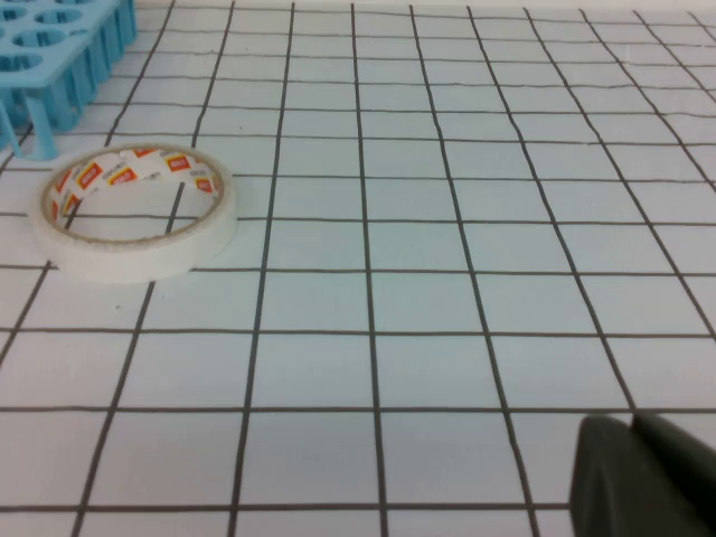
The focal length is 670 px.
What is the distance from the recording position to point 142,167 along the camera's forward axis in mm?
359

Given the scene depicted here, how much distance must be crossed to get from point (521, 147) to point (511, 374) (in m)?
0.182

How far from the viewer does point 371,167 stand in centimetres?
38.6

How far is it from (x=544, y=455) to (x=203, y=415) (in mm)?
127

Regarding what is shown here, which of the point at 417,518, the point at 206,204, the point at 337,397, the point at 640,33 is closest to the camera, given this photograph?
the point at 417,518

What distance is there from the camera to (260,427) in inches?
9.87

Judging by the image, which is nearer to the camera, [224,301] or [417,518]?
[417,518]

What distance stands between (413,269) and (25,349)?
0.561 feet

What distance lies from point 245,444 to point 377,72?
1.031 feet

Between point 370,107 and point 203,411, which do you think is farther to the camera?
point 370,107

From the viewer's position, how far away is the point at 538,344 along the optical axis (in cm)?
29.0

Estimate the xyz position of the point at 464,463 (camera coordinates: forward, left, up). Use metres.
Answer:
(0.244, -0.042, -0.068)

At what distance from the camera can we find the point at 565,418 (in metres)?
0.261

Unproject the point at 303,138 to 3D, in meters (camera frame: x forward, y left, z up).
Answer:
(0.406, 0.027, 0.083)

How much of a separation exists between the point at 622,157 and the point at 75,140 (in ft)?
1.050

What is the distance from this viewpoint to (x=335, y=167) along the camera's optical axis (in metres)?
0.384

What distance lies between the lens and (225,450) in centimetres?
24.3

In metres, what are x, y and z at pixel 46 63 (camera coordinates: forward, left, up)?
(0.360, 0.160, 0.113)

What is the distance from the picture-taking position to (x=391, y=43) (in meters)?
0.513

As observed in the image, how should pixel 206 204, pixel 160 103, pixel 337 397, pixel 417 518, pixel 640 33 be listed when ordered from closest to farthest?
1. pixel 417 518
2. pixel 337 397
3. pixel 206 204
4. pixel 160 103
5. pixel 640 33

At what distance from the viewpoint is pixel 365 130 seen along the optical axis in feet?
1.365

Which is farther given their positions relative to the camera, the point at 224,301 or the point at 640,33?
the point at 640,33

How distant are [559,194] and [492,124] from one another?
78 mm
